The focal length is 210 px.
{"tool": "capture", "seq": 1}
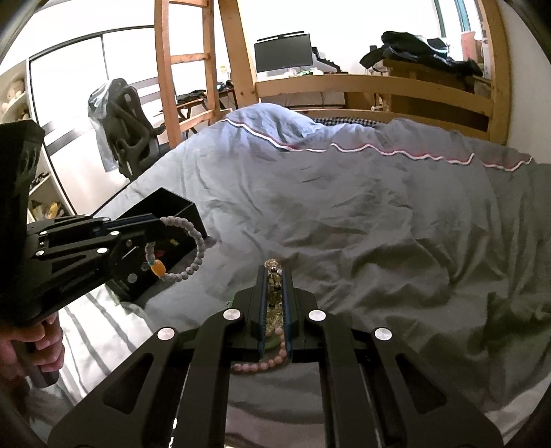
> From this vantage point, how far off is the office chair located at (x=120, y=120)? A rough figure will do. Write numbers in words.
One thousand seventeen millimetres.
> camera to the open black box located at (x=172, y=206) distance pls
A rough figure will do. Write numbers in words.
Three hundred forty-seven millimetres.
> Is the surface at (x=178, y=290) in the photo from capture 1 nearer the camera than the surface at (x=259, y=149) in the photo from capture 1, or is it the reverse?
The surface at (x=178, y=290) in the photo from capture 1.
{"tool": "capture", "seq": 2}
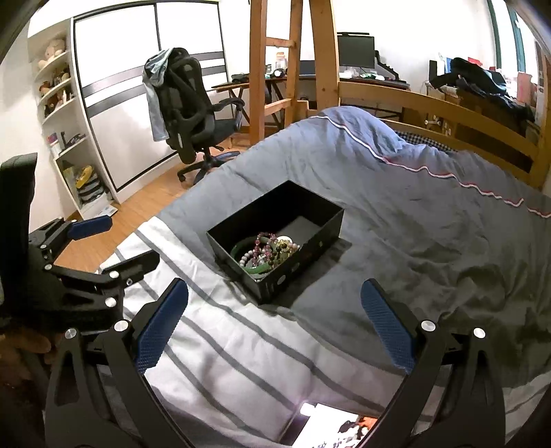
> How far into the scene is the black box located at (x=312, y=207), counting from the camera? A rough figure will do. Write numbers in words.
Three hundred fifty-four millimetres.
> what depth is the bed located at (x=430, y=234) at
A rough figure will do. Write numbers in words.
Three hundred two millimetres.
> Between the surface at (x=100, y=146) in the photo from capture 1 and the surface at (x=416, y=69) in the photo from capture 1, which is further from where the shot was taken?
The surface at (x=100, y=146) in the photo from capture 1.
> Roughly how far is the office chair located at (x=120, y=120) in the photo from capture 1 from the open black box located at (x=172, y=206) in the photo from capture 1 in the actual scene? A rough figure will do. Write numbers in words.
One thousand two hundred fifty-seven millimetres.
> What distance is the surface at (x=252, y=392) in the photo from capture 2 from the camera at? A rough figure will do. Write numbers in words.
One hundred sixty-three millimetres.
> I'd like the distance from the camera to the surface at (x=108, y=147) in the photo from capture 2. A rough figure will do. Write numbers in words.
One thousand three hundred forty-nine millimetres.
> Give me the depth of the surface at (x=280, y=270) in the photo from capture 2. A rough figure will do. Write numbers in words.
Two hundred fifty-two millimetres.
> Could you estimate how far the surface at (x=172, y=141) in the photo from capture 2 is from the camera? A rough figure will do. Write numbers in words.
One thousand three hundred two millimetres.
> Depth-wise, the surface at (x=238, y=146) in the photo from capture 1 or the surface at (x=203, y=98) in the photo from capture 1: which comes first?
The surface at (x=238, y=146) in the photo from capture 1.
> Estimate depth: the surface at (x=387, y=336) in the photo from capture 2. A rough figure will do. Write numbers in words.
Seventy-five millimetres.
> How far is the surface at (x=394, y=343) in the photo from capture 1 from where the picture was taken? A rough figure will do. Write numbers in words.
Fifty-five millimetres.
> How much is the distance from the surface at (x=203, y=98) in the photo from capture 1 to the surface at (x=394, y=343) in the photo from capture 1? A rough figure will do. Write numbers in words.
One thousand nine hundred thirty-eight millimetres.
